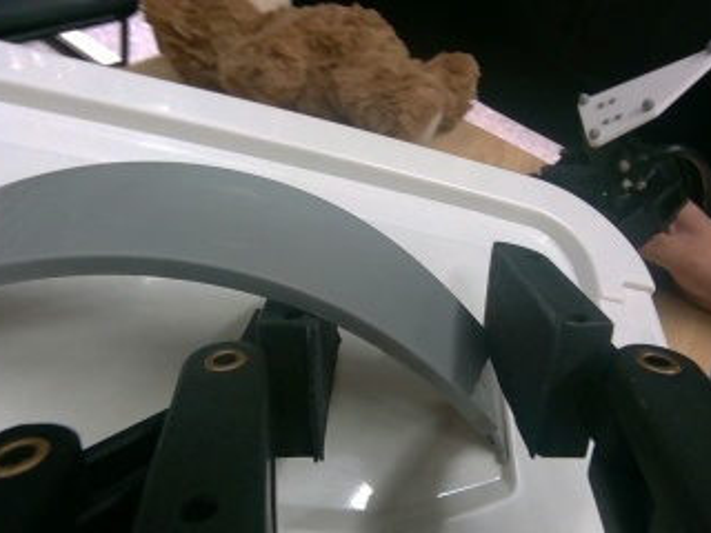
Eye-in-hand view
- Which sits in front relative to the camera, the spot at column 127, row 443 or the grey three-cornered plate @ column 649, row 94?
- Pretty sure it's the spot at column 127, row 443.
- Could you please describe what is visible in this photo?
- Black gripper fingers are positioned around a grey band on a white plastic object, which may be a lid or container. Behind it, a fluffy brown item lies on a wooden-looking surface. At the right, there is part of a person's hand or arm near a dark device with a pale plate attached.
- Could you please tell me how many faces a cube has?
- Six faces.
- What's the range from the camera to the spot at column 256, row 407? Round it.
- About 6 cm.
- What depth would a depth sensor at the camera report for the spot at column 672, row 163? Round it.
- It's 30 cm away.
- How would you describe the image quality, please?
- Slightly soft and grainy.
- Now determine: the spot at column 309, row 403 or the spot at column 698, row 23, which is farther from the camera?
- The spot at column 698, row 23, it's more distant.
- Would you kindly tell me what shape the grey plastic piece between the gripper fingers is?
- It is curved like an arch.
